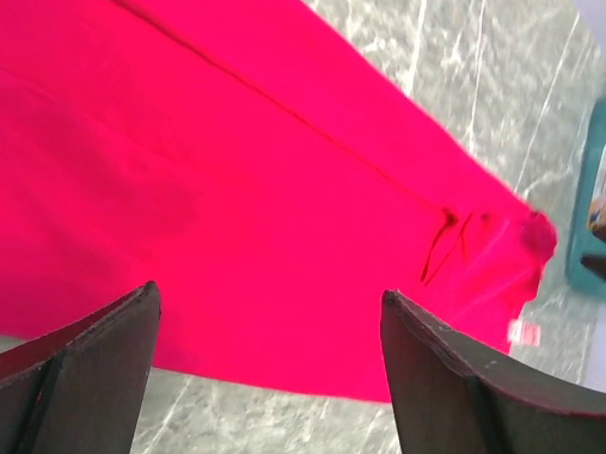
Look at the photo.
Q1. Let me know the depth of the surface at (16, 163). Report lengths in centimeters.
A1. ~22.3cm

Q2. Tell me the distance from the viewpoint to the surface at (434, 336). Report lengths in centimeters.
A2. ~10.2cm

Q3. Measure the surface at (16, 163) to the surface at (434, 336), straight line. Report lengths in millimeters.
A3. ~214mm

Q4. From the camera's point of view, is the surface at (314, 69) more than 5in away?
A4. yes

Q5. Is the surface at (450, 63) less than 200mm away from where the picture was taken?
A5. no

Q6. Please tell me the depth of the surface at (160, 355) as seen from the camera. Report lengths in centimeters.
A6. ~28.0cm

